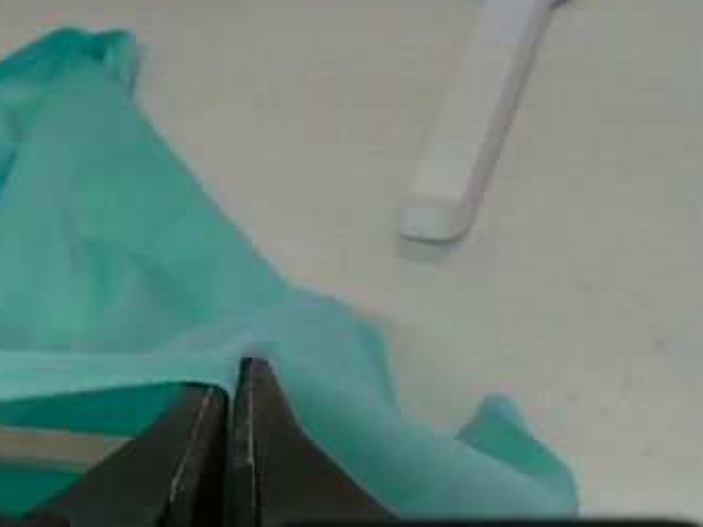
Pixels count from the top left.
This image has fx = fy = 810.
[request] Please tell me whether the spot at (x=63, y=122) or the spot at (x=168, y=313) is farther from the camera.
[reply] the spot at (x=63, y=122)
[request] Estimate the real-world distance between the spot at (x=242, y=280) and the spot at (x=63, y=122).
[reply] approx. 176 millimetres
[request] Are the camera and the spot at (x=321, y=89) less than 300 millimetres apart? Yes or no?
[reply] no
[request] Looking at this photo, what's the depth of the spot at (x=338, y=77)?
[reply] approx. 476 millimetres
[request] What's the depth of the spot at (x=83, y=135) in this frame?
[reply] approx. 491 millimetres
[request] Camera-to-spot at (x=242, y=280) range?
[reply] approx. 422 millimetres
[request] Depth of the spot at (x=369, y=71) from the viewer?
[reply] approx. 473 millimetres
